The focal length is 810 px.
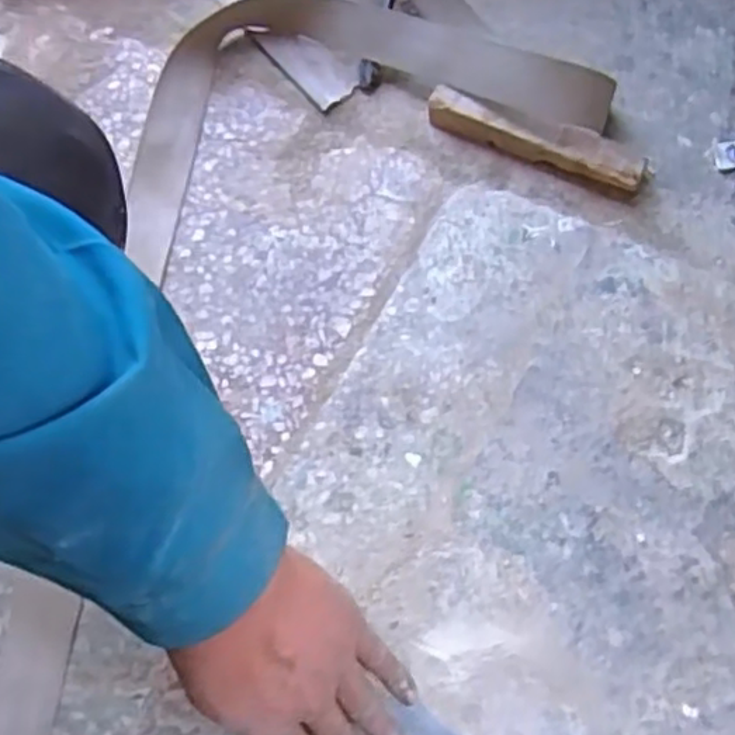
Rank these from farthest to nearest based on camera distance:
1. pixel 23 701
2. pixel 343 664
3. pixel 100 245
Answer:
pixel 23 701
pixel 343 664
pixel 100 245

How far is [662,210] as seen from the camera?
651 mm

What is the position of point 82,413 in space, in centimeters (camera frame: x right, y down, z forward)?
(-9.7, 1.5, 29.1)

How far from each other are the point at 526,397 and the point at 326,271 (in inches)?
7.62

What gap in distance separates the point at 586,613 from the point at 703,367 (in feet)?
0.663

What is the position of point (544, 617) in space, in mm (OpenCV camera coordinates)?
(121, 168, 556)

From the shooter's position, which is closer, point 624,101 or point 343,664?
point 343,664

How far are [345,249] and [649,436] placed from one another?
0.937 ft

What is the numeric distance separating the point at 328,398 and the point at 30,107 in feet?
1.091

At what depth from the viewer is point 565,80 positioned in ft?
2.070

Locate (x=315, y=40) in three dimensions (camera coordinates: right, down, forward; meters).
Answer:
(-0.050, -0.312, 0.750)

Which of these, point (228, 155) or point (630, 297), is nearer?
point (630, 297)

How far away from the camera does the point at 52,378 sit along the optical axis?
0.280 meters

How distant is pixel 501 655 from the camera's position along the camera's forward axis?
549 millimetres

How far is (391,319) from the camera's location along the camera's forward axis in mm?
646

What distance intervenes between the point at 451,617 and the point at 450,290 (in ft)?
0.808

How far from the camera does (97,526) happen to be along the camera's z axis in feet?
1.074

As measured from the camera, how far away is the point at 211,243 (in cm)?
68.9

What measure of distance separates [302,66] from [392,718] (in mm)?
556

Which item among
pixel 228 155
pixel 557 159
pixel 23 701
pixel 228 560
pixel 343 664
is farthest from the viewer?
pixel 228 155

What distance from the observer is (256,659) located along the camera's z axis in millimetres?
443

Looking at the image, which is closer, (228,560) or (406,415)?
(228,560)

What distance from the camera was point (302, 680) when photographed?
1.553 ft
